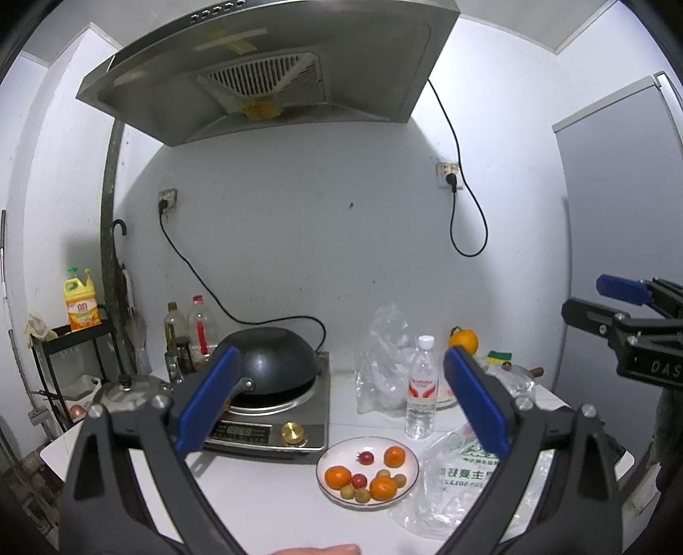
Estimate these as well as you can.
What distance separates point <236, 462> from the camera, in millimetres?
392 mm
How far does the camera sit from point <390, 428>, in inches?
20.1 in
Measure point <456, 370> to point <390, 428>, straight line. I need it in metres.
0.515 m
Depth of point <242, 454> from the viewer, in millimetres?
415 mm
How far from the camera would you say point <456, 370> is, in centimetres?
10.0 cm
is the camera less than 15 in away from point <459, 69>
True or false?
false
